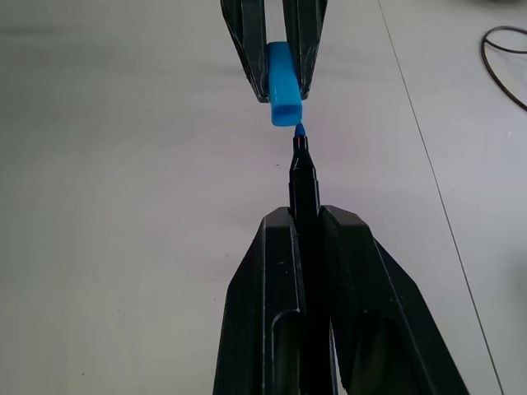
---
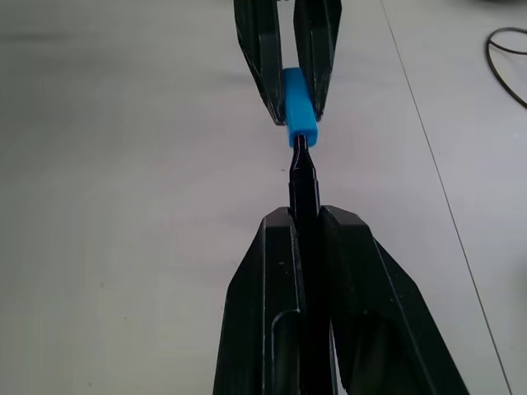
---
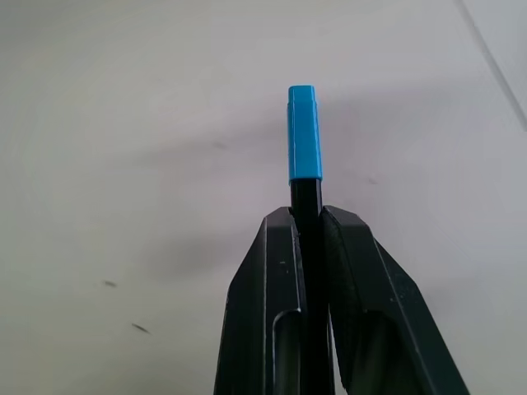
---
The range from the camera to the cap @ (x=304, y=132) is 0.101 metres.
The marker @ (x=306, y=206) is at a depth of 0.092 metres.
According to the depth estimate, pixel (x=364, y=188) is 0.143 metres from the camera.
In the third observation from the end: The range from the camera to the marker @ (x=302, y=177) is 0.097 metres.
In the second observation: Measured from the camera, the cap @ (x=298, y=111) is 0.113 metres away.
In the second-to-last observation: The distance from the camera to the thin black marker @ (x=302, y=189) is 0.096 metres.
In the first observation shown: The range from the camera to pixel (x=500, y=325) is 0.243 metres.
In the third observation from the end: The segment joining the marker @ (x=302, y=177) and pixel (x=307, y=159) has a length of 0.006 metres.
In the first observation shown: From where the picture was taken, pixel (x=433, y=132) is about 0.323 metres away.
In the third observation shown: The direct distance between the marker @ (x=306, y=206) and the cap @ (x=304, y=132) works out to 0.024 metres.
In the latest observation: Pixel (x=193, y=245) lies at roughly 0.127 metres from the camera.
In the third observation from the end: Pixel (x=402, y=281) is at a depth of 0.065 metres.
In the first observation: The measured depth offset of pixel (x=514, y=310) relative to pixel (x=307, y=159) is 0.154 metres.
